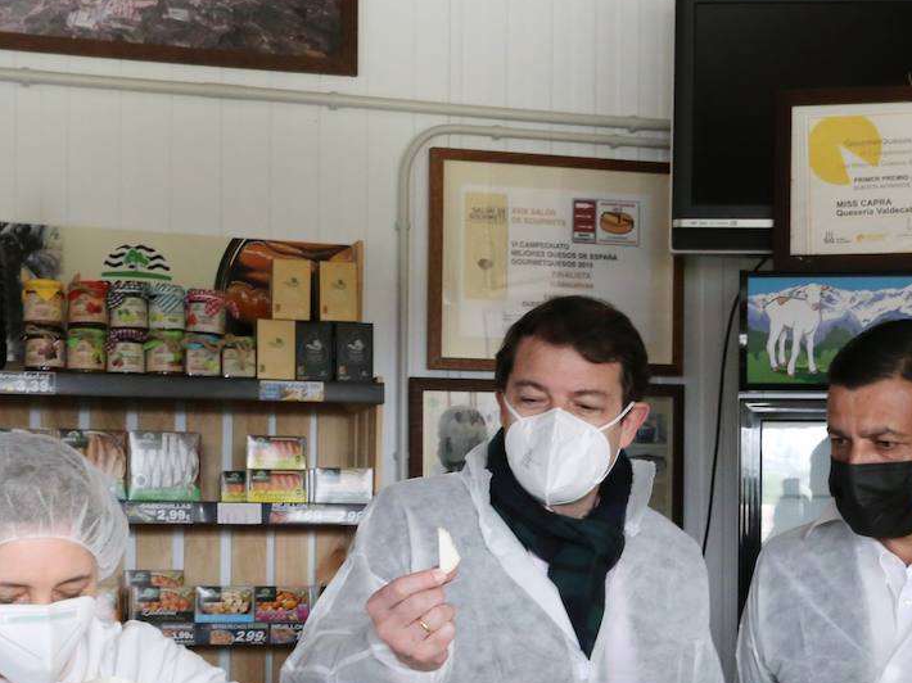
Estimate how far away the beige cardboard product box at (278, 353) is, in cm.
413.3
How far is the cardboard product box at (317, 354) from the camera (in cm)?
417.6
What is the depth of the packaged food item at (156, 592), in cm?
424.2
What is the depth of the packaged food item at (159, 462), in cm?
420.3
